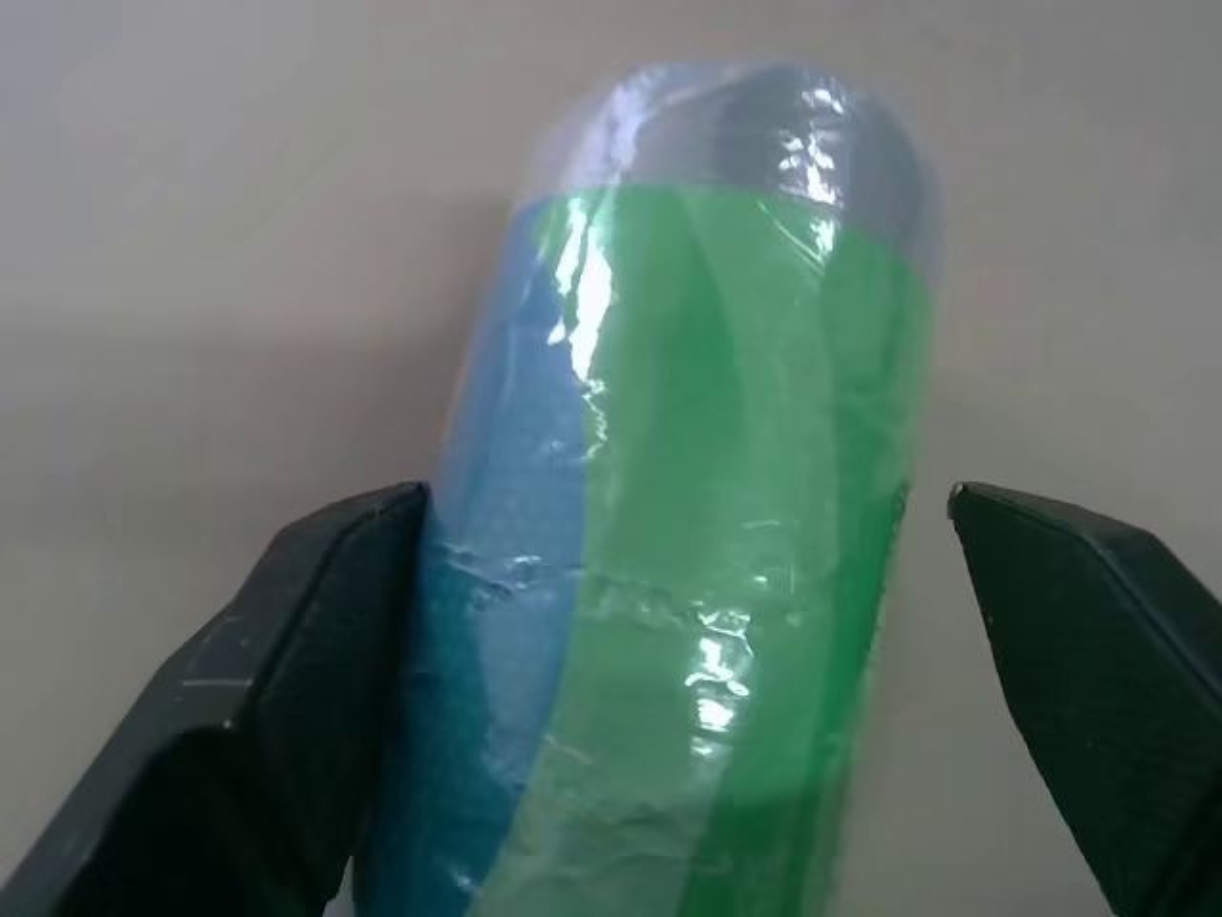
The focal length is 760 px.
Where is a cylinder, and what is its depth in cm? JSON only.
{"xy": [688, 554], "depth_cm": 7.0}
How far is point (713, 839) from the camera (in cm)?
6.4
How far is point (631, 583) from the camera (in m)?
0.07
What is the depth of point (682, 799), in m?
0.06
